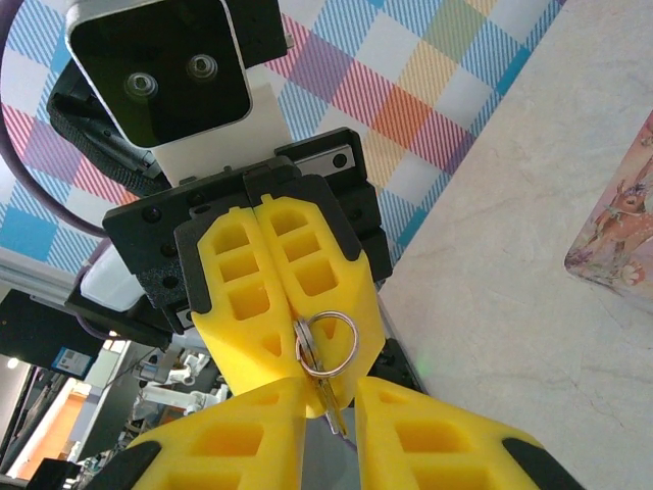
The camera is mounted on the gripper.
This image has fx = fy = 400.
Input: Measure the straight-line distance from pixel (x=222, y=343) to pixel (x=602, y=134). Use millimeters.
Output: 531 mm
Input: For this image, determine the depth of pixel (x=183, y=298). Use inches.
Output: 6.4 in
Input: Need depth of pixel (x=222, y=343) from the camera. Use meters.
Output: 0.102 m
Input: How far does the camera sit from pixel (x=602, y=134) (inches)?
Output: 18.3 in
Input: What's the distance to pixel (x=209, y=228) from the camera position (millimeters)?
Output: 124 mm
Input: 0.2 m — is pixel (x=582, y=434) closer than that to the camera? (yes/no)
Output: no
